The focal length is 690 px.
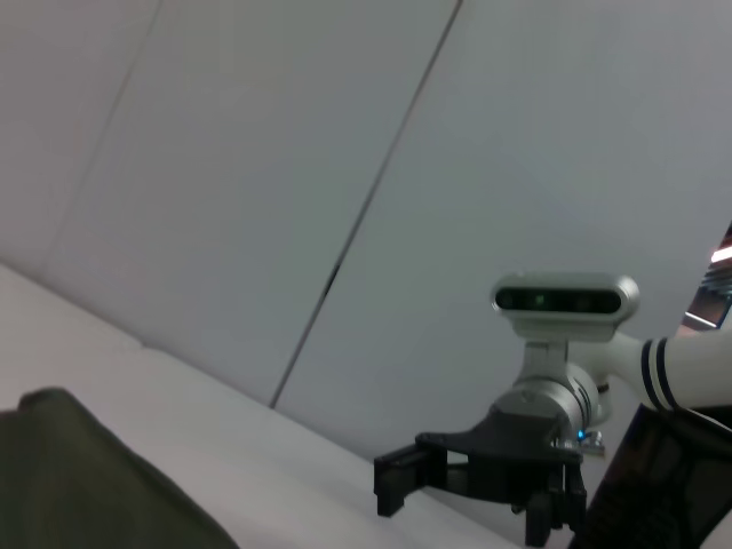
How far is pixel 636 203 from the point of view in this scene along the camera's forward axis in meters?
0.807

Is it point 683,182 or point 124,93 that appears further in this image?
point 124,93

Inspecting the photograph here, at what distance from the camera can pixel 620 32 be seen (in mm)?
822

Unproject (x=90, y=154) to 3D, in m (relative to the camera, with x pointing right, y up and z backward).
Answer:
(-0.374, 0.175, -0.984)

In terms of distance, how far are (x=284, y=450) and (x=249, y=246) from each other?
0.935 feet

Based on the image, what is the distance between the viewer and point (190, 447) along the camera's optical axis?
65.4 cm

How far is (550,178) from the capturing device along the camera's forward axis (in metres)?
0.830

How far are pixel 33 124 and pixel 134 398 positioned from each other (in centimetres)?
50.7

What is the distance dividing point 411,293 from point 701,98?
1.309ft

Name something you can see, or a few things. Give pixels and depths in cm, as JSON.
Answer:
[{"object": "shirt", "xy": [80, 479], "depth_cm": 44.2}]

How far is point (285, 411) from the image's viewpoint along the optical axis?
2.927ft

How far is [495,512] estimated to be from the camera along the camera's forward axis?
82.8 cm

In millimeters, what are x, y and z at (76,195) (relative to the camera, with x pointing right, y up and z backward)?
(-396, 119, -987)

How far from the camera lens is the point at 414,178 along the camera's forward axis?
86.7cm

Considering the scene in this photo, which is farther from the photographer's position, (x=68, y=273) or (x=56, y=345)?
(x=68, y=273)

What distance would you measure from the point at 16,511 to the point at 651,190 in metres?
0.706

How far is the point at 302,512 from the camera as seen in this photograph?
24.46 inches
